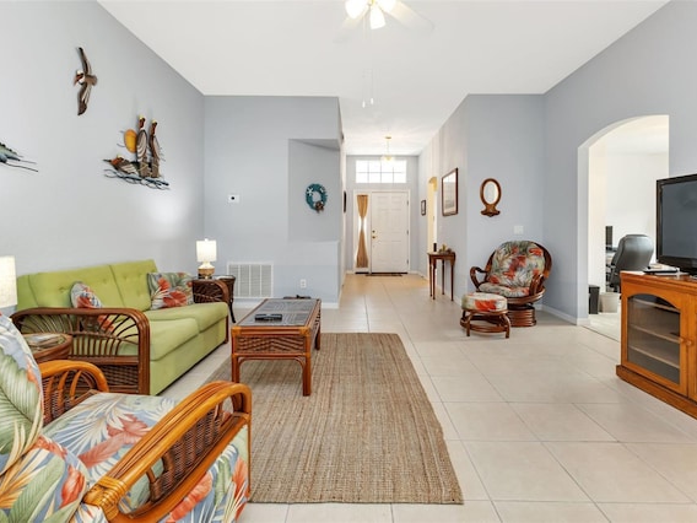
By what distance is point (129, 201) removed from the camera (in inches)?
150

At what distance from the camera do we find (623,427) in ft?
7.34

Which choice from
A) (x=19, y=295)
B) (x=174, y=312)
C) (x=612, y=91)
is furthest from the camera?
(x=612, y=91)

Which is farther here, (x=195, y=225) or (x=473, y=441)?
(x=195, y=225)

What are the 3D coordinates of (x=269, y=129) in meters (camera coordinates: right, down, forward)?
(-1.09, -1.82, 5.63)

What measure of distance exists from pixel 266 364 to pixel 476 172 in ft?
12.4

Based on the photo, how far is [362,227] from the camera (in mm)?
10513

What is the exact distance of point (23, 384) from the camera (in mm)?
713

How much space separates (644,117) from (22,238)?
4.95 m

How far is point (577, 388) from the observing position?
2800 mm

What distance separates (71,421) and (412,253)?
9.57 meters

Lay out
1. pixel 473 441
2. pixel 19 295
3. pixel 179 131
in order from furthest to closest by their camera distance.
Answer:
pixel 179 131 > pixel 19 295 > pixel 473 441

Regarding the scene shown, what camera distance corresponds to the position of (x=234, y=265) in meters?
5.72

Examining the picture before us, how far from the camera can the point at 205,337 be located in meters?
3.46

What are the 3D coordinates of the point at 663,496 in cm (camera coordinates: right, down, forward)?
(129, 96, 165)

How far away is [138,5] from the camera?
11.1ft

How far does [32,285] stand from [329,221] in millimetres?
4131

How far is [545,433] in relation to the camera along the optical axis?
2.17m

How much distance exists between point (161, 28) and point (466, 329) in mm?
4134

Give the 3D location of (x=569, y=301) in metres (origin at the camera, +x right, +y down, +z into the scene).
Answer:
(2.66, 0.48, 4.85)

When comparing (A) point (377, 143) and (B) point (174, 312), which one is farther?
(A) point (377, 143)

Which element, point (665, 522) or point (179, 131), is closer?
point (665, 522)

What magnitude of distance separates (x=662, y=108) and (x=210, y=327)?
424 centimetres
